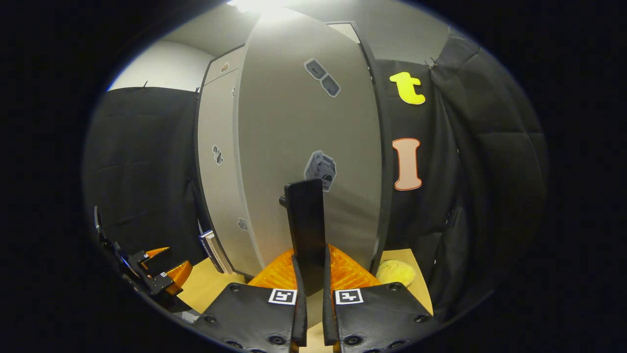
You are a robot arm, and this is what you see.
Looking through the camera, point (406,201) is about 0.779 m away.
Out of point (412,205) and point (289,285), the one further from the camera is point (412,205).
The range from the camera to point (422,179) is 0.729 m.
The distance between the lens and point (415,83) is 0.620 m.
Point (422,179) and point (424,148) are 0.191 m apart.
